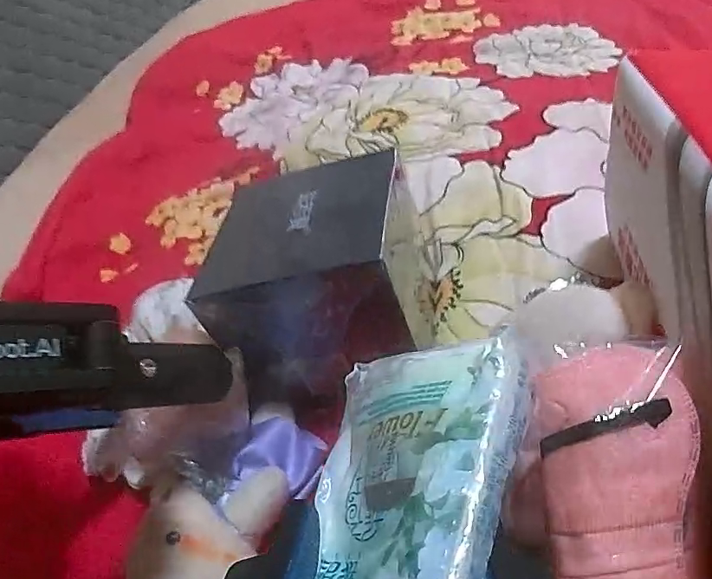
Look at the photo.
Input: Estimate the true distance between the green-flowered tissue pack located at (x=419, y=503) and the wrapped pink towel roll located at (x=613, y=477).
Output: ~1.8 in
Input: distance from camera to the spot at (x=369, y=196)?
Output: ~7.5 in
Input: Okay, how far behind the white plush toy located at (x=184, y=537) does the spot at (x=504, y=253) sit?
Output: ~3.0 in
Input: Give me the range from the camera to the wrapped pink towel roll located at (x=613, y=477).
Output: ~4.3 in
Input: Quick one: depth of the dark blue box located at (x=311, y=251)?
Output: ~6.9 in
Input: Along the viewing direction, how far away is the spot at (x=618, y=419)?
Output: ~4.4 in
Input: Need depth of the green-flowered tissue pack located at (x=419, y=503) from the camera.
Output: ~4.2 in
